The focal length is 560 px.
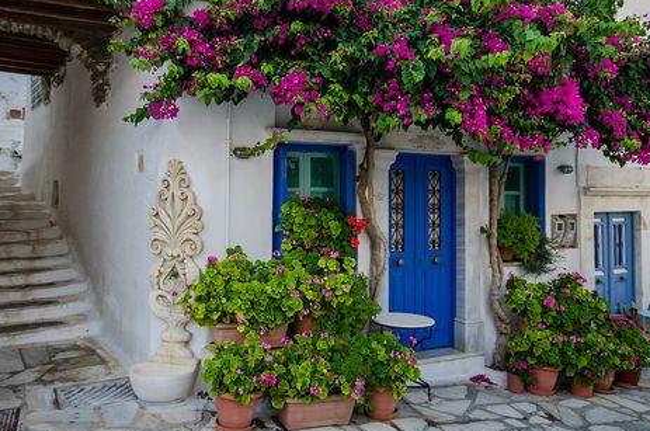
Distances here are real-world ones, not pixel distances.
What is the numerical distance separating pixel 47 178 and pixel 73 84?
2415mm

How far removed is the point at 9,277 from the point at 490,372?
611 centimetres

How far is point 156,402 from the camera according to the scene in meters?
4.86

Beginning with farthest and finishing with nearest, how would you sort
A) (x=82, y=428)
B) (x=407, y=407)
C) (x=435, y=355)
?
1. (x=435, y=355)
2. (x=407, y=407)
3. (x=82, y=428)

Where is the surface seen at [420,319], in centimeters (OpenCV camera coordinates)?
(96, 104, 572)

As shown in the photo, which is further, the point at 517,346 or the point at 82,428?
the point at 517,346

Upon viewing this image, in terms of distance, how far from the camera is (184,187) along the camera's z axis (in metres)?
5.03

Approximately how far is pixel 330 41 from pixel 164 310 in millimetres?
2801

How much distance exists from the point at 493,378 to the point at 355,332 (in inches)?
84.5

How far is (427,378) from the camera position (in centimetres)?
611

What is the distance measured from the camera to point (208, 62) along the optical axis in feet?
14.8

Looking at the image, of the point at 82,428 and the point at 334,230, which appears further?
the point at 334,230

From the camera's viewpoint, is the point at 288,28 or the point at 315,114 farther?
the point at 315,114

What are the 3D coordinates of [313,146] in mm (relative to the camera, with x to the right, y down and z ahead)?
(-120, -733, 5888)

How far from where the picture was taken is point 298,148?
5807mm

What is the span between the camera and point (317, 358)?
4.58 meters

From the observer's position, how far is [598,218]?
26.9 feet

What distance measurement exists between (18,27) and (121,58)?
6.10 feet

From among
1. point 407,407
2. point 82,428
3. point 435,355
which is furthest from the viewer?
point 435,355

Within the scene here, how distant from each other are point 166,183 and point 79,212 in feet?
11.8

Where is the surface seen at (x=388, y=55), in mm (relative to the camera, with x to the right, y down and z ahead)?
(529, -1343, 4610)

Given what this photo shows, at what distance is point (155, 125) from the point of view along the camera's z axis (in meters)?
5.30

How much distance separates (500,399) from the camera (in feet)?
18.9
